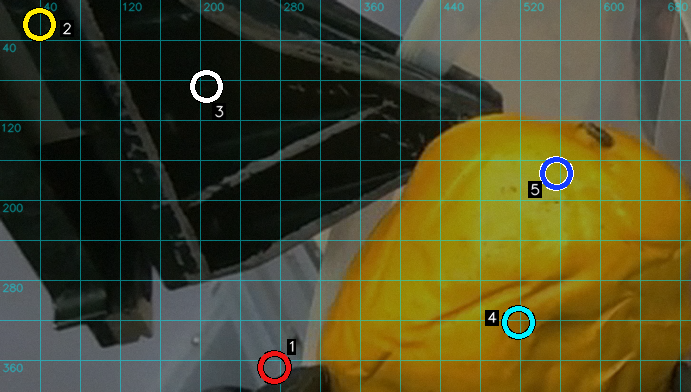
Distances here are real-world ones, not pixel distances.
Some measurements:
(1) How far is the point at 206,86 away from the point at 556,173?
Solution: The 3D distance between the point at 206,86 and the point at 556,173 comes to 8.2 centimeters.
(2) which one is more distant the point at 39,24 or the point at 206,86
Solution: Given the point at 39,24 and the point at 206,86, the farther one from the lens is the point at 206,86.
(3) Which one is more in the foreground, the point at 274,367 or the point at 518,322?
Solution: Measured from the camera, the closer of the point at 274,367 and the point at 518,322 is the point at 518,322.
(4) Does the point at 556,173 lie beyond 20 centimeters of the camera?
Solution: No
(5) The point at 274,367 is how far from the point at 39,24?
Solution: The segment joining the point at 39,24 and the point at 274,367 has a length of 49.3 centimeters.
